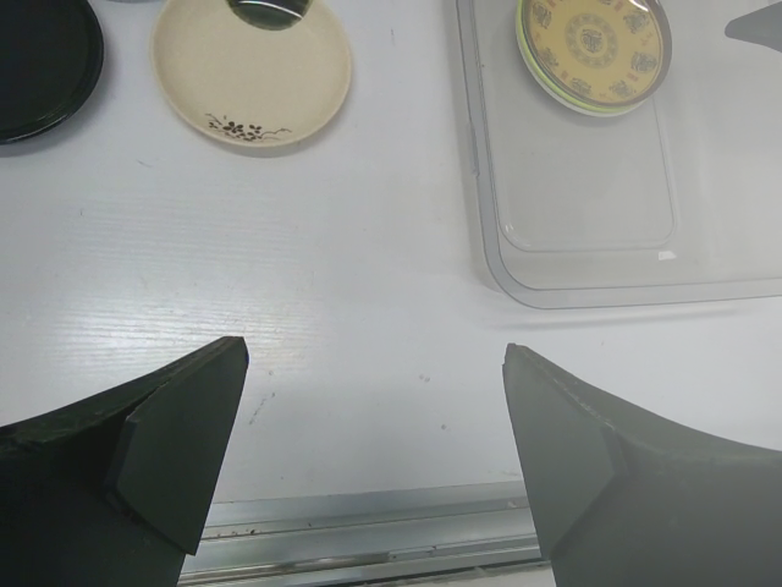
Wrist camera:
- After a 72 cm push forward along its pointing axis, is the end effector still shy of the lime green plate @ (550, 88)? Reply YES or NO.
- NO
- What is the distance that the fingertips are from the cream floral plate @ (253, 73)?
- about 31.8 cm
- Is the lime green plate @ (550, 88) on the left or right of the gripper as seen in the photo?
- right
